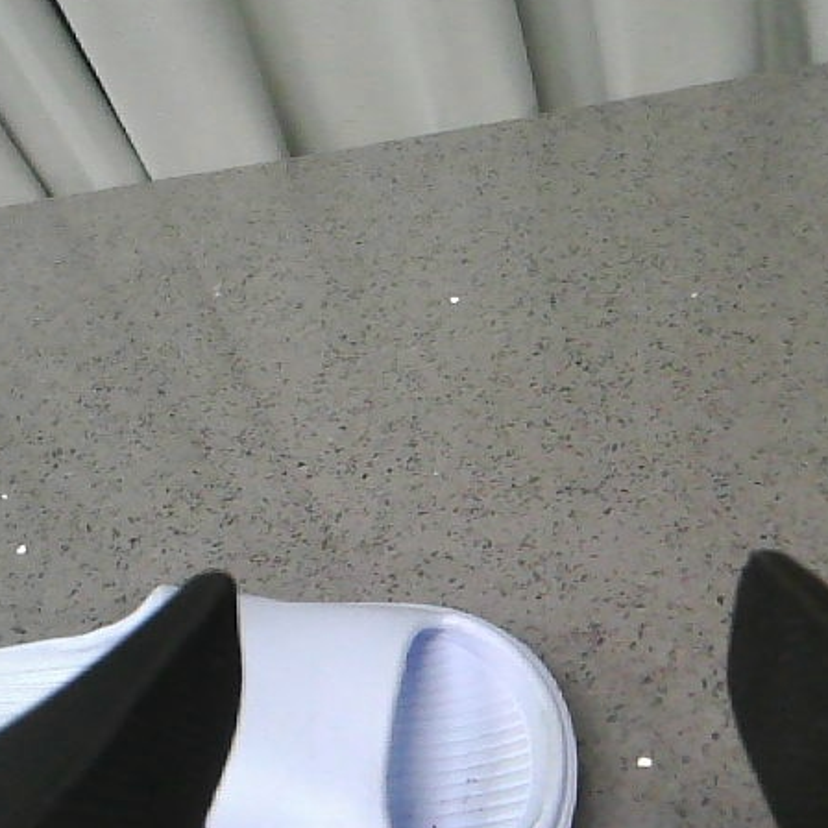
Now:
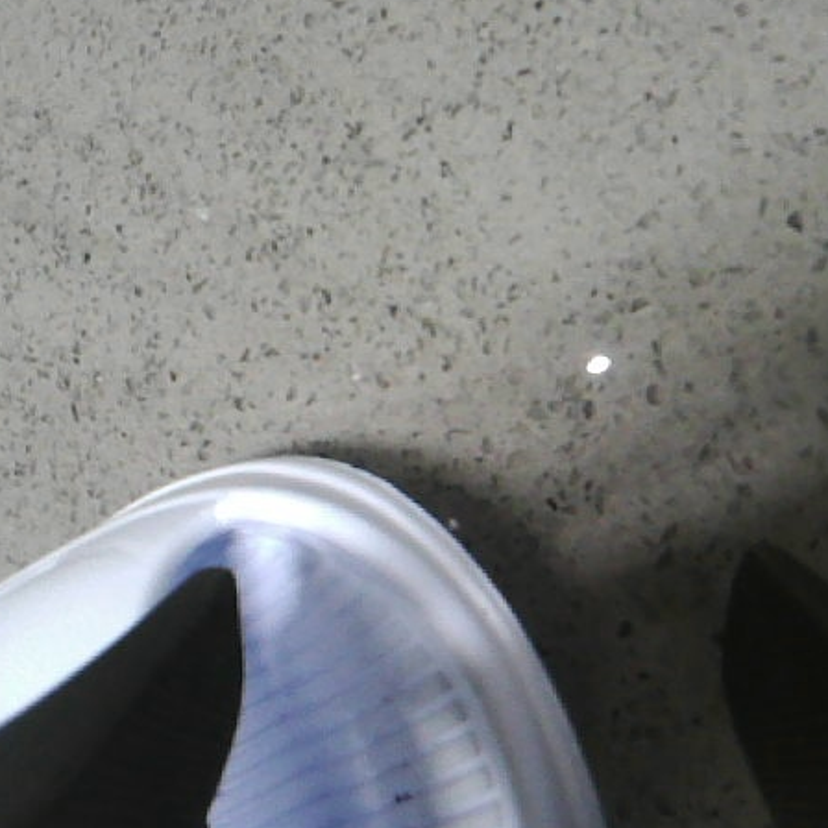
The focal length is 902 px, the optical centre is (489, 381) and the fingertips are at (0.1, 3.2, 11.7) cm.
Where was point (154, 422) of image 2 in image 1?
[370, 565]
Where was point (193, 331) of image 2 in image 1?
[410, 532]
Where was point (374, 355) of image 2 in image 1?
[503, 579]
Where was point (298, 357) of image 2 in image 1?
[463, 565]
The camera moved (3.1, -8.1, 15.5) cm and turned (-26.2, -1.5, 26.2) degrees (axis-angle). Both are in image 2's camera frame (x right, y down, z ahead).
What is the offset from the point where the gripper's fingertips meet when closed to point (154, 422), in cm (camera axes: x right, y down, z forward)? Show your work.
Match in image 1: (370, 565)
Lens distortion: small
Corrected for the turn = (370, 565) rotated by (26.2, 1.5, -26.2) degrees = (393, 189)
Parallax in x = 393 − 154 = 239 px
Pixels from centre = 393 − 489 = -96 px
Depth = (focal length × move right − pixels from centre × move ahead) ÷ parallax = (902 × 3.1 − (-96) × 15.5) ÷ 239 = (2796.2 − (-1488)) ÷ 239 = 4284.2 ÷ 239 = 17.9 cm
Right of the camera = (x − centre x) × depth ÷ focal length = (154 − 489) × 17.9 ÷ 902 = -6.6 cm
Down from the camera = (y − centre y) × depth ÷ focal length = (422 − 381) × 17.9 ÷ 902 = 0.8 cm
From the fingertips = (right, down, depth) − fingertips = (-6.6, 0.8, 17.9) − (0.1, 3.2, 11.7) = (-6.7, -2.4, 6.2) cm
Would the fingertips close on that exact spot? no
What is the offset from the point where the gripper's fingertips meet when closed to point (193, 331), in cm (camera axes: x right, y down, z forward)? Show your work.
Match in image 1: (410, 532)
Lens distortion: small
Corrected for the turn = (410, 532) rotated by (26.2, 1.5, -26.2) degrees = (413, 140)
Parallax in x = 413 − 193 = 220 px
Pixels from centre = 413 − 489 = -76 px
Depth = (focal length × move right − pixels from centre × move ahead) ÷ parallax = (902 × 3.1 − (-76) × 15.5) ÷ 220 = (2796.2 − (-1178)) ÷ 220 = 3974.2 ÷ 220 = 18.1 cm
Right of the camera = (x − centre x) × depth ÷ focal length = (193 − 489) × 18.1 ÷ 902 = -5.9 cm
Down from the camera = (y − centre y) × depth ÷ focal length = (331 − 381) × 18.1 ÷ 902 = -1.0 cm
From the fingertips = (right, down, depth) − fingertips = (-5.9, -1.0, 18.1) − (0.1, 3.2, 11.7) = (-6.0, -4.2, 6.4) cm
Would the fingertips close on that exact spot? no
